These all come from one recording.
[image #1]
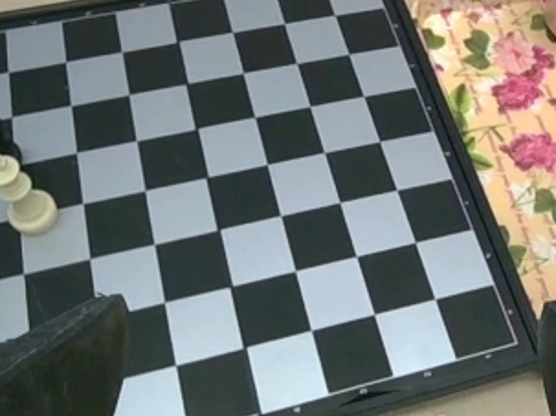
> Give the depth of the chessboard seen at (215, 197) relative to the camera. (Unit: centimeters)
43 cm
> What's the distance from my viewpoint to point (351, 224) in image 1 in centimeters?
41 cm
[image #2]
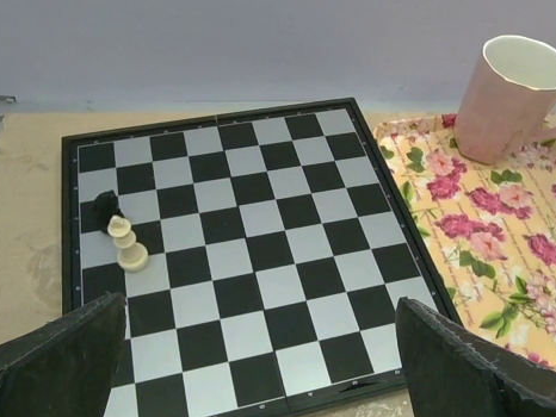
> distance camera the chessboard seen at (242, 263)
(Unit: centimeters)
40 cm
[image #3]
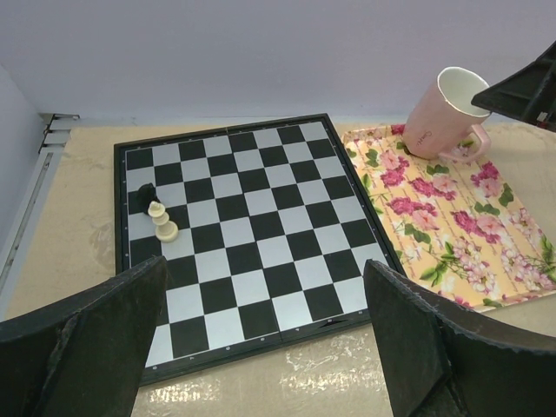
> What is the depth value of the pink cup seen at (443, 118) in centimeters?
43 cm
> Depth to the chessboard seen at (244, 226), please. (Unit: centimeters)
41 cm
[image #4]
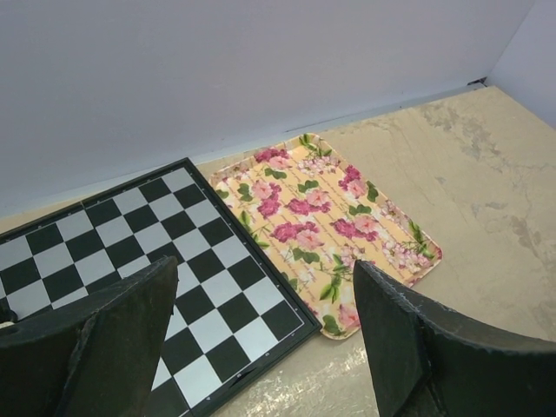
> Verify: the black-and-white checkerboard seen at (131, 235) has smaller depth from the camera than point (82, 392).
no
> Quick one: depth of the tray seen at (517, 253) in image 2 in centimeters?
44 cm
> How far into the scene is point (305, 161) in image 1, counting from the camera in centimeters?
44 cm
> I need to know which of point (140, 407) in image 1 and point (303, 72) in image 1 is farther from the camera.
point (303, 72) in image 1
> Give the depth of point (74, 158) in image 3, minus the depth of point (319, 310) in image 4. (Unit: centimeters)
7 cm
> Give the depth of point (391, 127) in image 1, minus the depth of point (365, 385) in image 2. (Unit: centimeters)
10 cm
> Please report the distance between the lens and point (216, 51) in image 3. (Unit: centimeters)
47 cm
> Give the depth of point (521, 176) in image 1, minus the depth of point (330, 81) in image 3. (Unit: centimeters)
-8 cm
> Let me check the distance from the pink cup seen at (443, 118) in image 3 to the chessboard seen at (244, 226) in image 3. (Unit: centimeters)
29 cm
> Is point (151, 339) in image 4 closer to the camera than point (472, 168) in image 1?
yes
